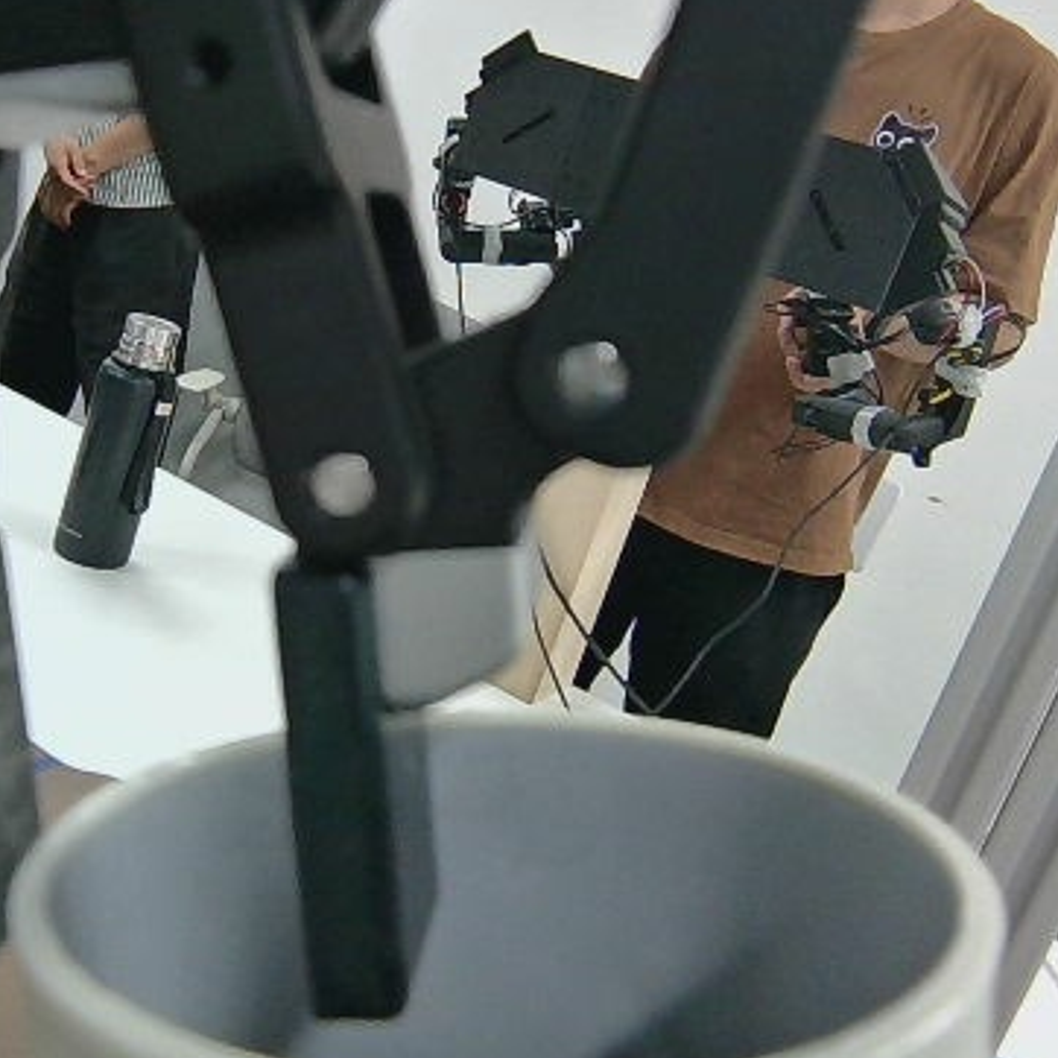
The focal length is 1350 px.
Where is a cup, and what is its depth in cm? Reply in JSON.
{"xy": [702, 945], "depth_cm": 14.9}
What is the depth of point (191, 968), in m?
0.142
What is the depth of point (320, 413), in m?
0.098
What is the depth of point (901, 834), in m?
0.130
